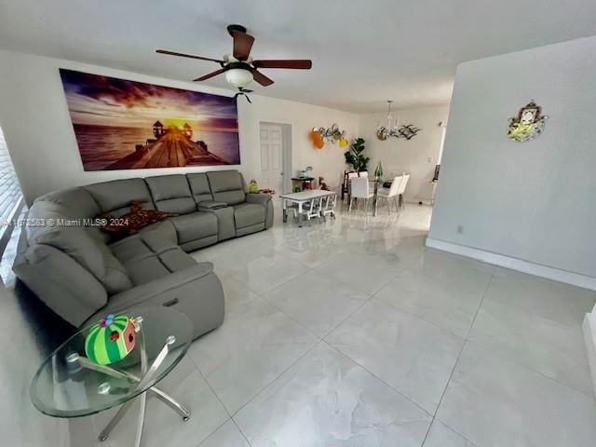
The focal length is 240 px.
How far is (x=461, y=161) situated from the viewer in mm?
3154

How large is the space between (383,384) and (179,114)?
4390mm

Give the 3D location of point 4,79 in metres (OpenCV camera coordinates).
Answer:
(-3.17, -1.55, 2.58)

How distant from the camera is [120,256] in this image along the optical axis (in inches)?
90.7

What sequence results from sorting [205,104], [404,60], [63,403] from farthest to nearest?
[205,104] > [404,60] > [63,403]

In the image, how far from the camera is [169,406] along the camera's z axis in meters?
1.30

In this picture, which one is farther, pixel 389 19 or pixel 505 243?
pixel 505 243

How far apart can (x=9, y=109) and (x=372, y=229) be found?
5.08m

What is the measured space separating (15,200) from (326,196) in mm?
4121

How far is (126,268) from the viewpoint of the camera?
81.1 inches

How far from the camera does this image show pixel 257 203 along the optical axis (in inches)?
166

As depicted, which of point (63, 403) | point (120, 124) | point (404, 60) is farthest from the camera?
point (120, 124)

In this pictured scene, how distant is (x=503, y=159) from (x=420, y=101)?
3130 mm

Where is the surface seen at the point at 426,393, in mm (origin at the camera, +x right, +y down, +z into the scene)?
(770, 1022, 1437)

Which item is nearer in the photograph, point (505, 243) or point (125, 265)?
point (125, 265)

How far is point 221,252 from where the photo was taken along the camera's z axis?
3.34 m

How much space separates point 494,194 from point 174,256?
3.76 m

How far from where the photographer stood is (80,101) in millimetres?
3006

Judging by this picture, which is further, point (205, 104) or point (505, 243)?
point (205, 104)

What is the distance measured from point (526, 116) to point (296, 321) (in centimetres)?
329

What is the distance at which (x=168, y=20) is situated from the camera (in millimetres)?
1994

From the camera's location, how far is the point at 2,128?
262 cm

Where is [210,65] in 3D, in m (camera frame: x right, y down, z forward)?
(-1.12, -2.03, 3.07)
